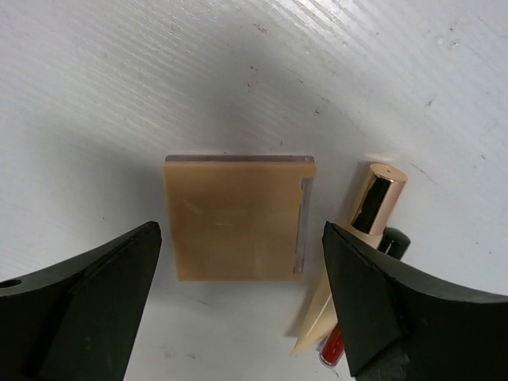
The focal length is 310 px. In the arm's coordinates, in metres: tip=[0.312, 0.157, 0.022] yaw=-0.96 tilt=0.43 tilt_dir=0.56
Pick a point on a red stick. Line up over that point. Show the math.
Red stick: pixel (333, 344)
Spot straight below the gripper: (241, 226)
Gap right in the picture ≈ 0.057 m
Gap up in the picture ≈ -0.088 m
Picture right, in the arm's axes = (cos(yaw), sin(yaw)) = (cos(-0.96), sin(-0.96)) = (0.574, -0.819)
Picture up, in the arm's axes = (-sin(yaw), cos(yaw)) = (0.819, 0.574)
Move = gap right * picture right + gap up * picture up = 0.057 * (0.574, -0.819) + (-0.088) * (0.819, 0.574) = (-0.039, -0.097) m
Goal = tip + move = (0.312, 0.157) + (-0.039, -0.097) = (0.273, 0.060) m
Distance to move = sqrt((-0.039)^2 + (-0.097)^2) = 0.105 m
Already lined up (within 0.02 m)? 0.105 >= 0.02, so no
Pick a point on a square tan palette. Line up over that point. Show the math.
Square tan palette: pixel (234, 216)
Spot straight below the gripper: (241, 226)
Gap right in the picture ≈ -0.003 m
Gap up in the picture ≈ 0.006 m
Picture right, in the arm's axes = (cos(yaw), sin(yaw)) = (cos(-0.96), sin(-0.96)) = (0.574, -0.819)
Picture up, in the arm's axes = (-sin(yaw), cos(yaw)) = (0.819, 0.574)
Move = gap right * picture right + gap up * picture up = -0.003 * (0.574, -0.819) + 0.006 * (0.819, 0.574) = (0.003, 0.006) m
Goal = tip + move = (0.312, 0.157) + (0.003, 0.006) = (0.315, 0.163) m
Distance to move = sqrt(0.003^2 + 0.006^2) = 0.007 m
Already lined up (within 0.02 m)? 0.007 < 0.02, so yes
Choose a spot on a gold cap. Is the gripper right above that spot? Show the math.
Gold cap: pixel (362, 228)
Spot straight below the gripper: (241, 226)
Gap right in the picture ≈ 0.056 m
Gap up in the picture ≈ 0.002 m
Picture right, in the arm's axes = (cos(yaw), sin(yaw)) = (cos(-0.96), sin(-0.96)) = (0.574, -0.819)
Picture up, in the arm's axes = (-sin(yaw), cos(yaw)) = (0.819, 0.574)
Move = gap right * picture right + gap up * picture up = 0.056 * (0.574, -0.819) + 0.002 * (0.819, 0.574) = (0.034, -0.045) m
Goal = tip + move = (0.312, 0.157) + (0.034, -0.045) = (0.346, 0.112) m
Distance to move = sqrt(0.034^2 + (-0.045)^2) = 0.056 m
Lined up (within 0.02 m)? 0.056 >= 0.02, so no
